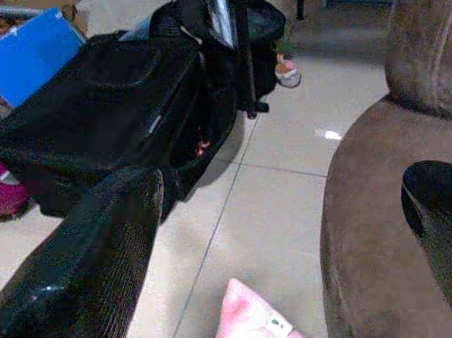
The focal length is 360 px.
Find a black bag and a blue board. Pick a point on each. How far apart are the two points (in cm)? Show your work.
Black bag: pixel (123, 83), depth ≈ 88.6 cm
Blue board: pixel (23, 59), depth ≈ 96.2 cm
Difference in the image plane ≈ 30.6 cm
Depth difference = 96.2 - 88.6 = 7.6 cm
Total distance = √(difference in the image plane² + depth difference²) = √(30.6² + 7.6²) = 31.5 cm
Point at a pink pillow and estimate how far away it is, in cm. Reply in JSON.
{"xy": [254, 337], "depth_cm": 37.6}
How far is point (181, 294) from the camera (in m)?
0.75
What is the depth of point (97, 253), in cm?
6.2
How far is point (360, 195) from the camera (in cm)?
42.3
